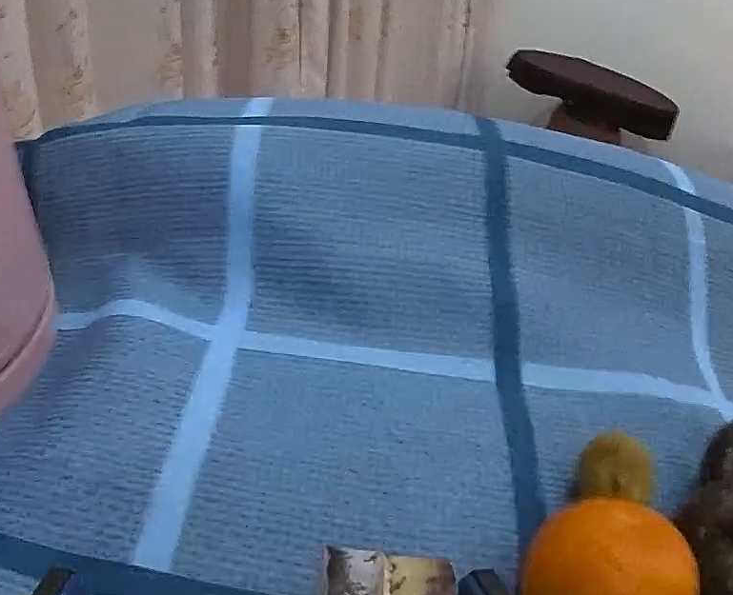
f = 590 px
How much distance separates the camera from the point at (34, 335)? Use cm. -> It's 18.3 cm away.
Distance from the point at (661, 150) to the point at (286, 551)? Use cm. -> Just about 261.0 cm.
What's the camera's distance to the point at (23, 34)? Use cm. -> Somewhere near 69.1 cm.
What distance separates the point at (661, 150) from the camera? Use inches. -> About 89.4 in.
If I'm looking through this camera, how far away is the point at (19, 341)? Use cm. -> Estimated at 17.3 cm.
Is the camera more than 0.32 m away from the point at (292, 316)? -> No
